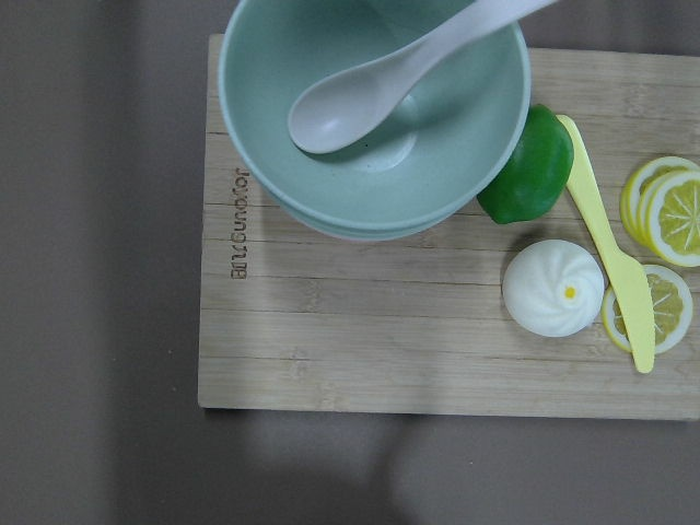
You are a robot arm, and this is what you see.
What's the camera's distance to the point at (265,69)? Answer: Around 243 mm.
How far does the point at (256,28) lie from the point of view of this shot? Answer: 228 mm, roughly.
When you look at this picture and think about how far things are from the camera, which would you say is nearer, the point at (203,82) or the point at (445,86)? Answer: Pretty sure it's the point at (445,86).
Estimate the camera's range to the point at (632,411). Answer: The camera is 334 mm from the point at (632,411).
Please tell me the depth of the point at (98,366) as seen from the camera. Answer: Estimated at 340 mm.
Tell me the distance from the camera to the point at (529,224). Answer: 327 mm from the camera.
